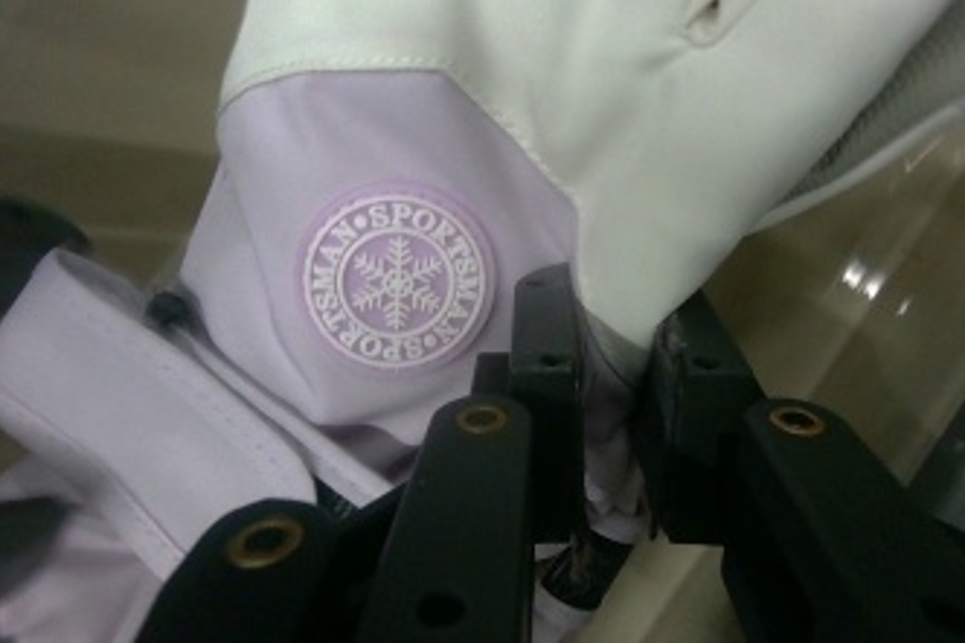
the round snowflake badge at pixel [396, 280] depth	8.1 cm
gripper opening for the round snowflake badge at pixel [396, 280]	2.3 cm
